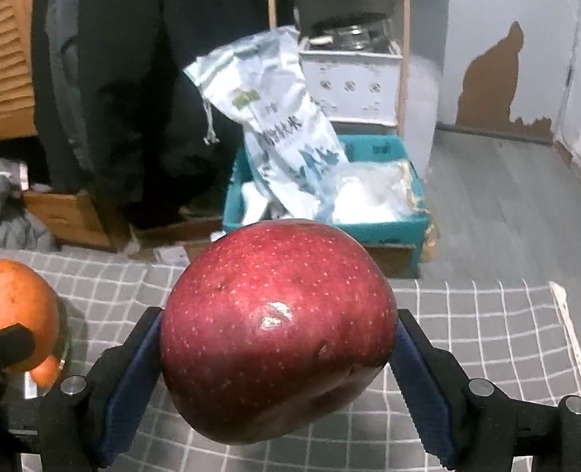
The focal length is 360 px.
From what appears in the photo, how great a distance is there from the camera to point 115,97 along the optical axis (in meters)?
0.55

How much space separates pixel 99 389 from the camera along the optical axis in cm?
7.2

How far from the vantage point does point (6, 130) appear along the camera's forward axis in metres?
0.76

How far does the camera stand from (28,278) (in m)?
0.15

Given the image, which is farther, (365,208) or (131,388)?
(365,208)

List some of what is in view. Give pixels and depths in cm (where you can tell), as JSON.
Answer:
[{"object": "dark red apple", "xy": [278, 332], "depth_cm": 8.1}, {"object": "small orange fruit", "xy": [45, 370]}]

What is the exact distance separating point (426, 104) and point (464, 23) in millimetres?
590

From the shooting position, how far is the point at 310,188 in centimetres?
64.0

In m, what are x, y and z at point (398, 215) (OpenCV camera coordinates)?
(0.183, -0.034, 0.592)

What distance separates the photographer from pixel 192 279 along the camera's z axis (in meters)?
0.10

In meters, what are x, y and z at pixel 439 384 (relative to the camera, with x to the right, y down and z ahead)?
(0.036, 0.036, 0.077)

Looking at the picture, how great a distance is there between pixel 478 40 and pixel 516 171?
591 mm

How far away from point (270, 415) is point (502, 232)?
119.2 cm

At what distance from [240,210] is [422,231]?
1.083 ft

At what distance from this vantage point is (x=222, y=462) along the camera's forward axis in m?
0.31

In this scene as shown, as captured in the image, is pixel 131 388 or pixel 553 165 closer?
pixel 131 388

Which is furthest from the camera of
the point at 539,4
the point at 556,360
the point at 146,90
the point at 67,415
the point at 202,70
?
the point at 539,4

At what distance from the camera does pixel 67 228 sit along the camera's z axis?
978 millimetres
